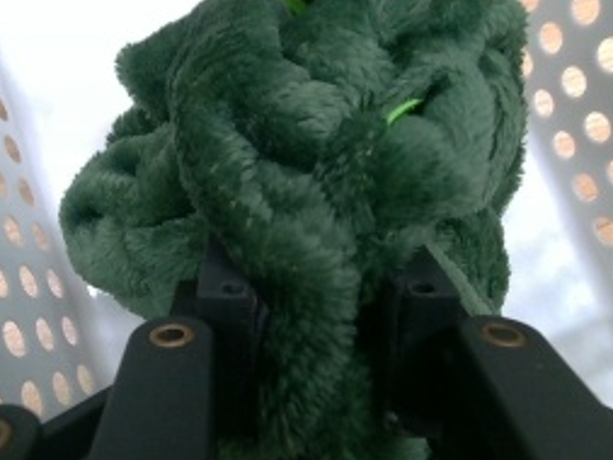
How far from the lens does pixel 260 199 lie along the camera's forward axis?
3.08 inches

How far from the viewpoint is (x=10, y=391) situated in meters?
0.104

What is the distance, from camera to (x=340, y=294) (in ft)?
0.258

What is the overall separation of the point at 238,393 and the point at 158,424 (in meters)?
0.024

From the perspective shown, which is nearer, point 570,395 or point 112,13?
point 570,395

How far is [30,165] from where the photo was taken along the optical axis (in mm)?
158

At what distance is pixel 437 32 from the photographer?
0.089 metres

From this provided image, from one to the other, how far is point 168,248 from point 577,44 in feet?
0.398

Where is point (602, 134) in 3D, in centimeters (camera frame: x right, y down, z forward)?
(7.9, -2.6, 15.0)

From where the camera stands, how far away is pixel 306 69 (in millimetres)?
80

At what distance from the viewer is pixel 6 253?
123mm

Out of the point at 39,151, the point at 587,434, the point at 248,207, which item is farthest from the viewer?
the point at 39,151

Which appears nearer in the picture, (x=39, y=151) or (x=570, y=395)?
(x=570, y=395)

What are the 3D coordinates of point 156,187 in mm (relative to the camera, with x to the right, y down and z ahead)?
(-28, -8, 96)

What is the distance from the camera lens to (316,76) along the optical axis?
80mm

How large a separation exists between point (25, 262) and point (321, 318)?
0.301 feet

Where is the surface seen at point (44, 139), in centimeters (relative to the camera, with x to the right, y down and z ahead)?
(-8.5, -3.0, 16.3)

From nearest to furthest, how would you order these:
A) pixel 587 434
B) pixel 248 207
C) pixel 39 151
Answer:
pixel 587 434 → pixel 248 207 → pixel 39 151

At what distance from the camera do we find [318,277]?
0.078m

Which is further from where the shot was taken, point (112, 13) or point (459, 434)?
point (112, 13)

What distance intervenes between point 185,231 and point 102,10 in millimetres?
116

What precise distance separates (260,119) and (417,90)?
2.5cm

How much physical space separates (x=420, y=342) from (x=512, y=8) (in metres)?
0.063
